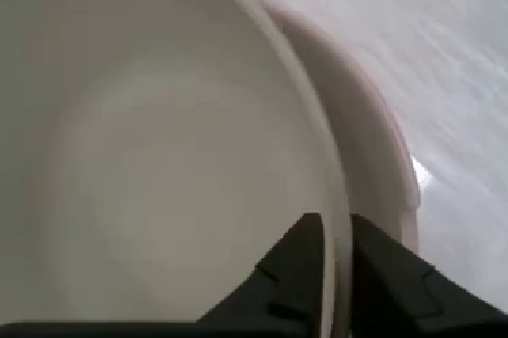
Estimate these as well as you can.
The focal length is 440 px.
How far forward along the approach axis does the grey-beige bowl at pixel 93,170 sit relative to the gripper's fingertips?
4.6 centimeters

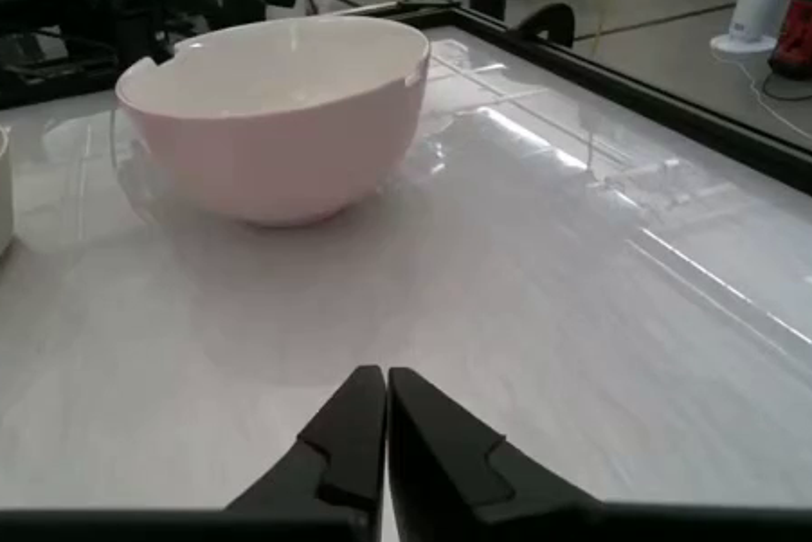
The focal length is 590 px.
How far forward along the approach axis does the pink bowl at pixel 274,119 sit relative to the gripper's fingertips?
20.4 centimeters

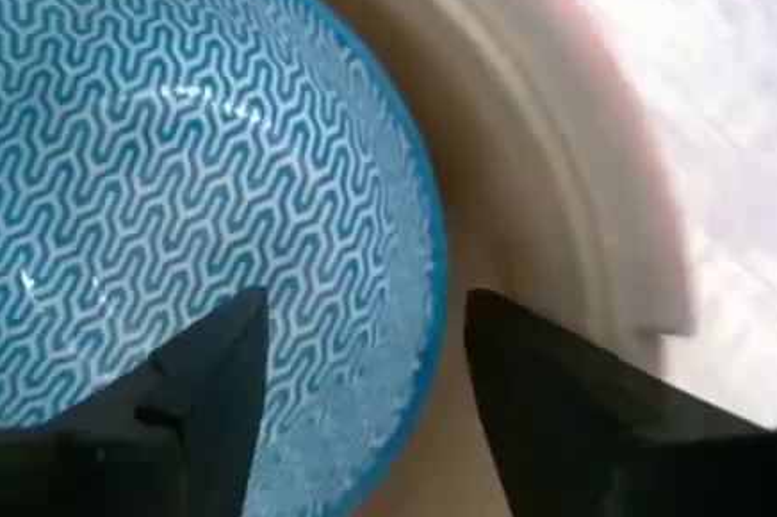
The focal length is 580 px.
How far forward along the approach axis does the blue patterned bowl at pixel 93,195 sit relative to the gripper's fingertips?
1.2 centimeters

